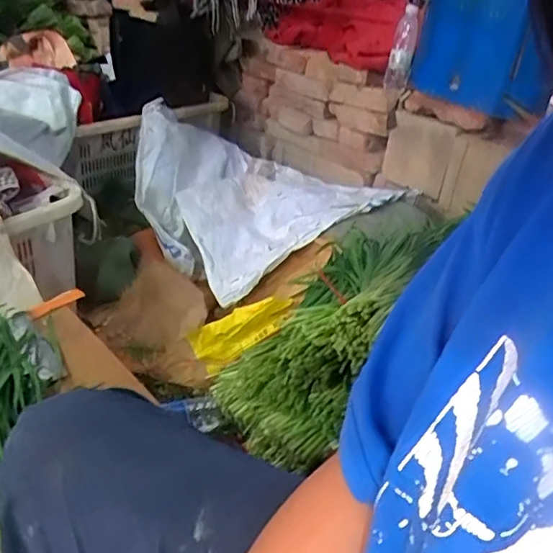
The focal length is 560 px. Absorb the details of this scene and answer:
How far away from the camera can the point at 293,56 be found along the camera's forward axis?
5.621 feet

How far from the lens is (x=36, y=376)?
73.0cm

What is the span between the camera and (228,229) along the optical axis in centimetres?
139.0

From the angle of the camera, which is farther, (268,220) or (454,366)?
(268,220)

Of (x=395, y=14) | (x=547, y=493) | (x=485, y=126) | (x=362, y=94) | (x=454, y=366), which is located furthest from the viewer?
(x=395, y=14)

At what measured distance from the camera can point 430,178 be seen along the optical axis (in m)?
1.470

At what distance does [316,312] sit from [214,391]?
29.0cm

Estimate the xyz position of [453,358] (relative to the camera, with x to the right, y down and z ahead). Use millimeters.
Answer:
(74, 34, 233)

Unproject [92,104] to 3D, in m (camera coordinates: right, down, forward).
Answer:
(-0.458, -0.429, 1.383)

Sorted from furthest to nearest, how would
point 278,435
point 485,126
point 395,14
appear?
point 395,14
point 485,126
point 278,435

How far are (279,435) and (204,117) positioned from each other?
118.5 centimetres

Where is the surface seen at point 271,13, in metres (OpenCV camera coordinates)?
(-0.017, -0.846, 1.786)

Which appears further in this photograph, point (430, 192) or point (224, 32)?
point (224, 32)

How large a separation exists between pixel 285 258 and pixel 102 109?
25.04 inches

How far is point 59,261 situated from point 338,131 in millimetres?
922

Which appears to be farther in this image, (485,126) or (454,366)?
(485,126)

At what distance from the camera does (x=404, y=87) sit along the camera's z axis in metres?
1.513

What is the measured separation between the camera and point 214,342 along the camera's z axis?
1.078 metres

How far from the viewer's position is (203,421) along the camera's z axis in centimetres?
101.2

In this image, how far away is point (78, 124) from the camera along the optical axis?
52.54 inches

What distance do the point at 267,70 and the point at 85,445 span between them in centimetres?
158.9

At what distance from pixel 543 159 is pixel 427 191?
1.304 m

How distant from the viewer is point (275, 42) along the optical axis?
1.703m
